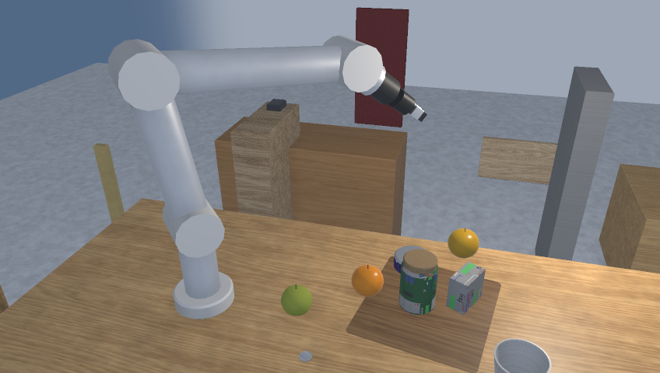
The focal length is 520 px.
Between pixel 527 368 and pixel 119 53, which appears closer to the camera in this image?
pixel 119 53

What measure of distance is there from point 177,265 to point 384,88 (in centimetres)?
63.4

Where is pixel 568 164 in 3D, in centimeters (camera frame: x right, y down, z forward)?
(101.4, -9.4, 220.5)

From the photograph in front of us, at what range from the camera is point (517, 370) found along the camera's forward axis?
0.913 m

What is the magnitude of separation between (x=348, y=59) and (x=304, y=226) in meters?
0.517

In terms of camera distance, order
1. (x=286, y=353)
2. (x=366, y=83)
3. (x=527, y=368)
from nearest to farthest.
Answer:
(x=527, y=368)
(x=286, y=353)
(x=366, y=83)

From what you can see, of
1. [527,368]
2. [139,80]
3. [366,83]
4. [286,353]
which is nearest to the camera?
[139,80]

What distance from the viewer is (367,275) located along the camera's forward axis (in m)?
1.089

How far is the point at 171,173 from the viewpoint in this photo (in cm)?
92.2

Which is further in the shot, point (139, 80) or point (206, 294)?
point (206, 294)

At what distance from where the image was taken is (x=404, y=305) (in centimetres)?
106.9

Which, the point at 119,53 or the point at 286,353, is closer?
the point at 119,53

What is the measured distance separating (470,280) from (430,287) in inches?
3.39

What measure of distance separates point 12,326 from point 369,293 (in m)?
0.731

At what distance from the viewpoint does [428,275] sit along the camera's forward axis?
1.020 metres

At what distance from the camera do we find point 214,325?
1048 millimetres

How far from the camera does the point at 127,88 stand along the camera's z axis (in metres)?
0.809

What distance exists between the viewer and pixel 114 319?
3.499 feet

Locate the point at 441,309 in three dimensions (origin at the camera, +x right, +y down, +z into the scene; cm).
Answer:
(23.3, 25.7, 108.3)

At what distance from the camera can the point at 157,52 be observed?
32.32 inches

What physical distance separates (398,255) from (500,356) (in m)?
0.355

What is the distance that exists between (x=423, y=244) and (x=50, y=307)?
0.856m

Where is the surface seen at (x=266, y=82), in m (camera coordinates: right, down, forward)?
(-0.117, -0.192, 0.957)
